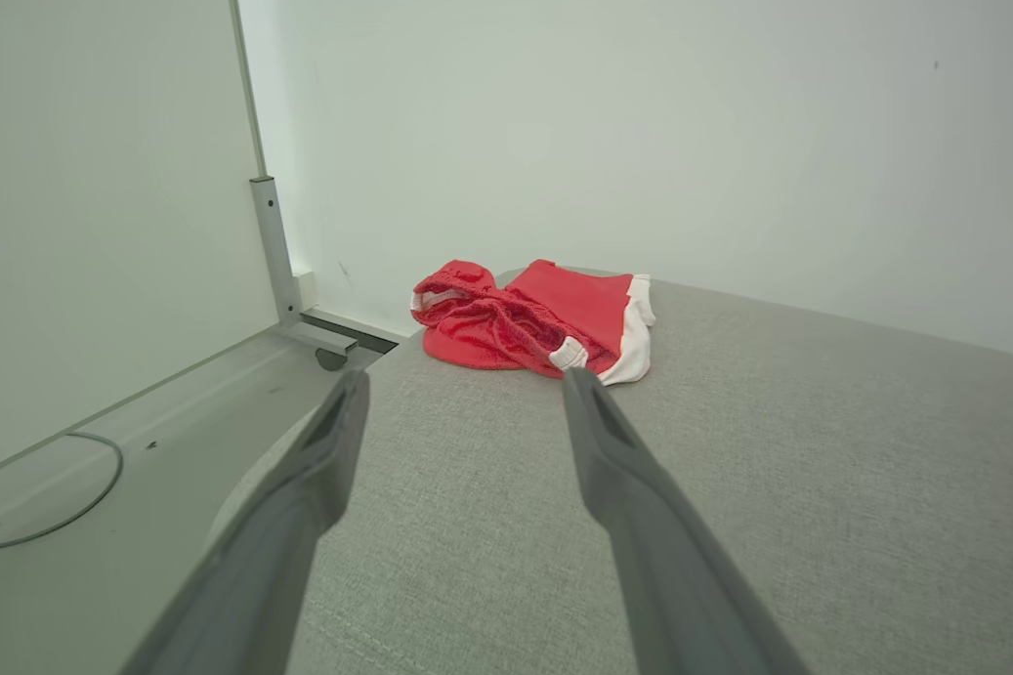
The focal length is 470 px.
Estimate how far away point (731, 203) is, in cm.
60.8
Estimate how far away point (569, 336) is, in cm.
32.6
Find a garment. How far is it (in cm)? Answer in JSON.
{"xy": [484, 338], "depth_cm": 38.0}
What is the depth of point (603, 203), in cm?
68.6
